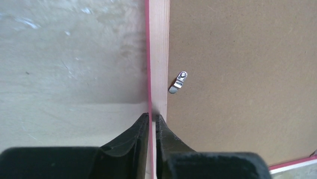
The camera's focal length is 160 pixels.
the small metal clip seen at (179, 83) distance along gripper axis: 0.030 metres
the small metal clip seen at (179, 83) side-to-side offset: 0.026 metres right
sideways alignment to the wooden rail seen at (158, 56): 0.006 metres right
